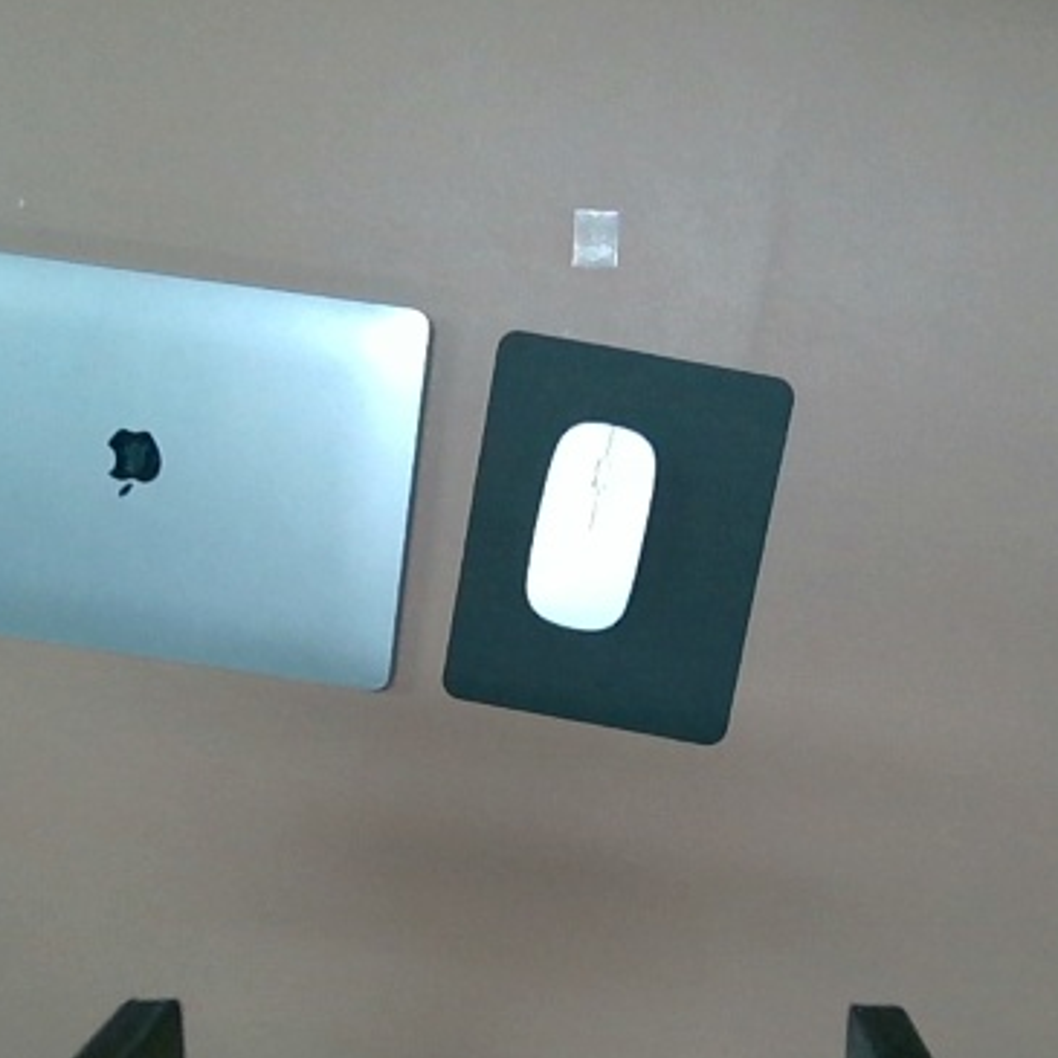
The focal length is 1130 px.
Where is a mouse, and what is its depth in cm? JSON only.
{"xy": [601, 471], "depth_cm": 61.6}
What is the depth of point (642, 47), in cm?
58.5
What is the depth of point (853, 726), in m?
0.634
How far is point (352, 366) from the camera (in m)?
0.603
